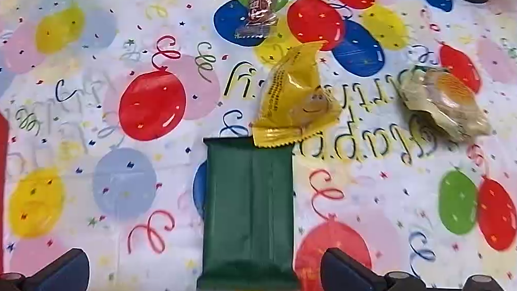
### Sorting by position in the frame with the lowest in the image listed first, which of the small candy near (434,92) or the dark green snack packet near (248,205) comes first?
the dark green snack packet

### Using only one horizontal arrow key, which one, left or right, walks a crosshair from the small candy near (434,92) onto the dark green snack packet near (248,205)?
left

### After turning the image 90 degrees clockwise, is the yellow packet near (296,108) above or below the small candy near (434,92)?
above

